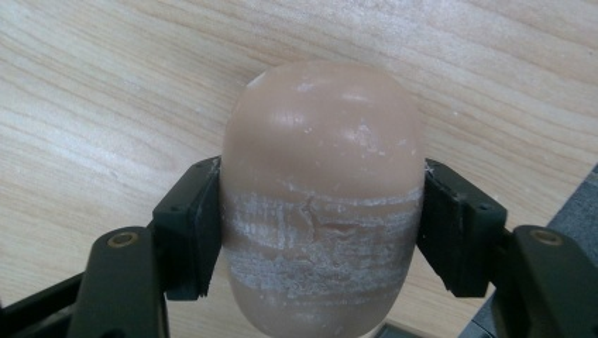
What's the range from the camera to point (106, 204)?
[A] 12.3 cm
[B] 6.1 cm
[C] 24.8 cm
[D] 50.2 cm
A
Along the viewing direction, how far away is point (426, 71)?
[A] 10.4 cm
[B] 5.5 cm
A
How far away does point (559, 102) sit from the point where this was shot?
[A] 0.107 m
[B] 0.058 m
A
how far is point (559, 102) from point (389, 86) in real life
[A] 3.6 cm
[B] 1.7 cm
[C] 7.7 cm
C
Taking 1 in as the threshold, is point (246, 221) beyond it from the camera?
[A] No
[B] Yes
B
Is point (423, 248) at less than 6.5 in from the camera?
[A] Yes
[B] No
A
